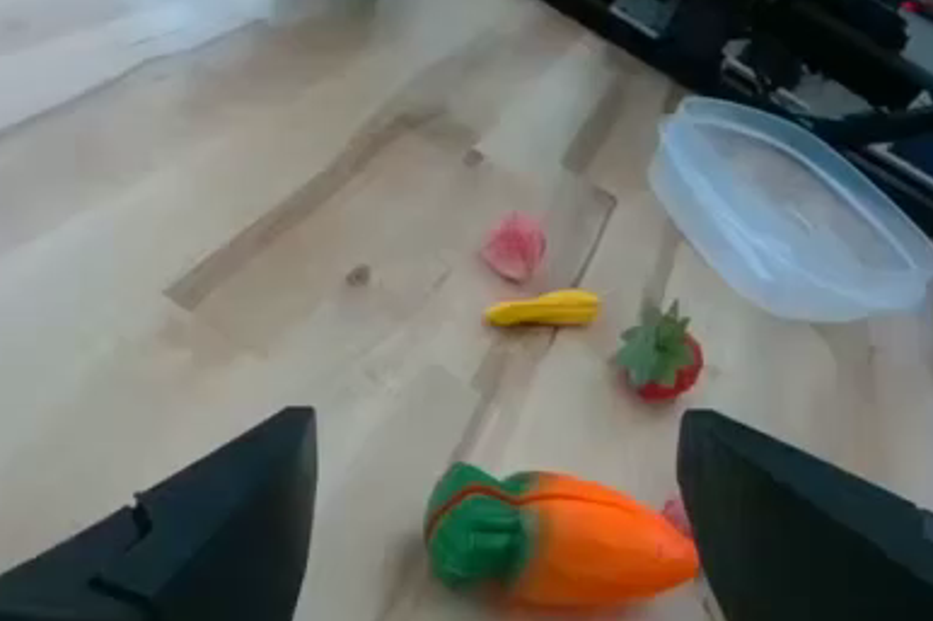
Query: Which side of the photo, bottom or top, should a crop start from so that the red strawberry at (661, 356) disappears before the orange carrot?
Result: Top.
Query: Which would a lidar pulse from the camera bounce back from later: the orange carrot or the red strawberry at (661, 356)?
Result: The red strawberry.
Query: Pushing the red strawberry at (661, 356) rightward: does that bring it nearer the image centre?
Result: No.
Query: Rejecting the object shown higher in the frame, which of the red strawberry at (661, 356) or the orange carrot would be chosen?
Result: The orange carrot.
